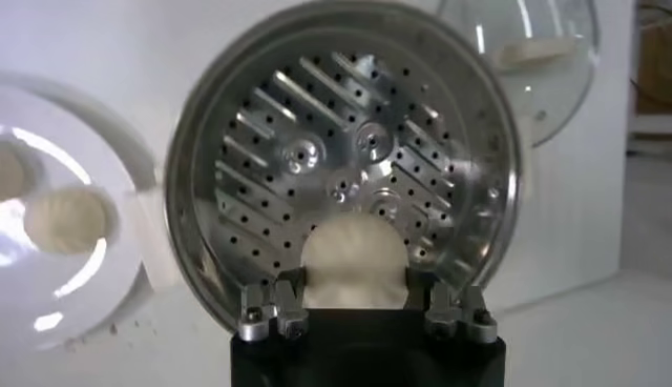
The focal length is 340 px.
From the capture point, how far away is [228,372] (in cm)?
51.3

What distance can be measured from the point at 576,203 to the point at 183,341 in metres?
0.671

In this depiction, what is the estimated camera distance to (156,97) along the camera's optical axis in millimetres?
418

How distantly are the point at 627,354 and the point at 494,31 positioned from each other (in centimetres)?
50.0

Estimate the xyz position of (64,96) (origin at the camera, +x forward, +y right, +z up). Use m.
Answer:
(0.397, -0.321, 0.115)

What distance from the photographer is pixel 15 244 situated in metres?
0.415

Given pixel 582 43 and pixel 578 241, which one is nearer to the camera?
pixel 582 43

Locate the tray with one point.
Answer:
[347,158]

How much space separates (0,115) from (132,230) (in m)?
0.184

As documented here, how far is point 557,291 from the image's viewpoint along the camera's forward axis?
0.624m

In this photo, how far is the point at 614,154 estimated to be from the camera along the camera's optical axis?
1.923 ft

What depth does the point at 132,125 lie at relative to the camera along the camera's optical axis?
0.417 metres

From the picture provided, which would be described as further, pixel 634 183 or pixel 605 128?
pixel 634 183

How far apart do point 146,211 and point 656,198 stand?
4.039 feet

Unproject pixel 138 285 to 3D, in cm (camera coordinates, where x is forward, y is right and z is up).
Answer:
(45.8, -27.1, -12.1)

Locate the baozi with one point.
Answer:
(354, 265)

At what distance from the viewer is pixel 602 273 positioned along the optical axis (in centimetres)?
64.0

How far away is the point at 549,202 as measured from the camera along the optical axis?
1.896ft

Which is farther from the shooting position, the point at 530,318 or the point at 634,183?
the point at 634,183
